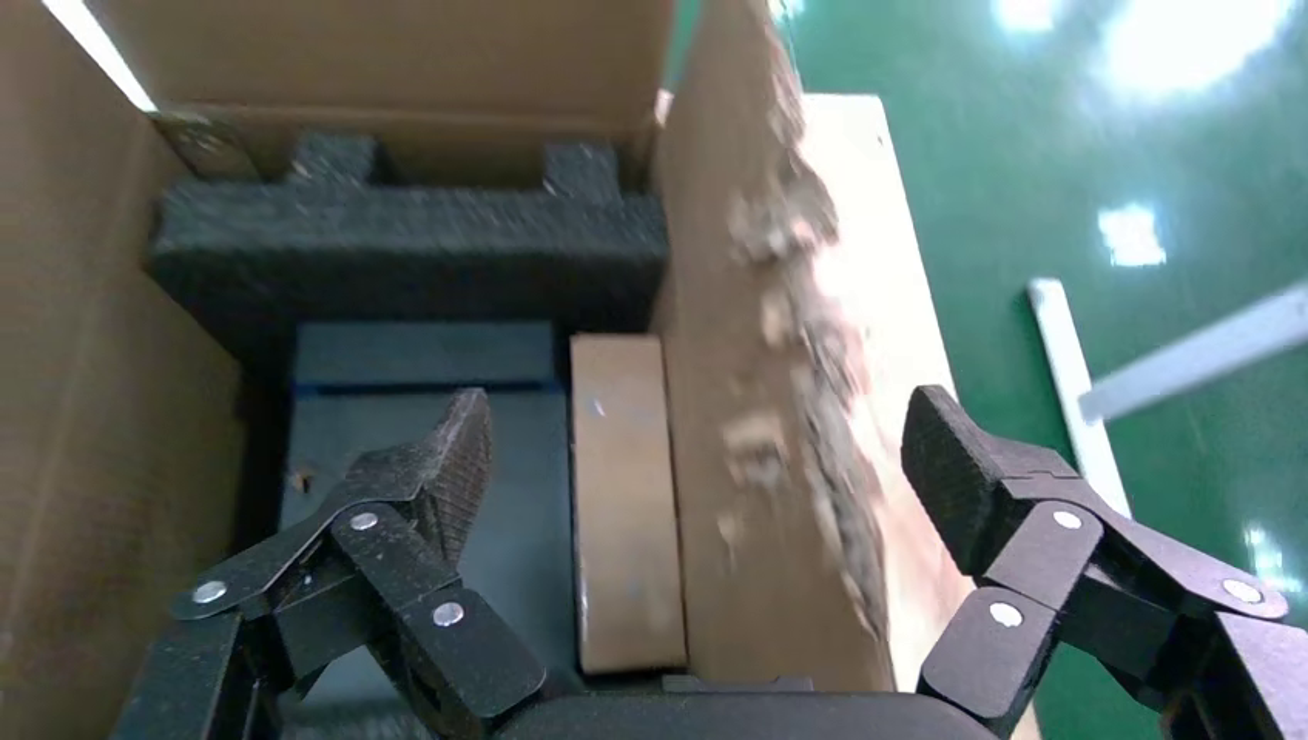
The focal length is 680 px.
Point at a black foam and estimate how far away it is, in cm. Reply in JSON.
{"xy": [401, 253], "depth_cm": 34.6}
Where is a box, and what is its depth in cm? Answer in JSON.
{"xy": [623, 503], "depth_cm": 36.0}
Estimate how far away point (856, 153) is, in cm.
118.7
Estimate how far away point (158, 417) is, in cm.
34.9
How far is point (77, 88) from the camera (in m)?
0.300
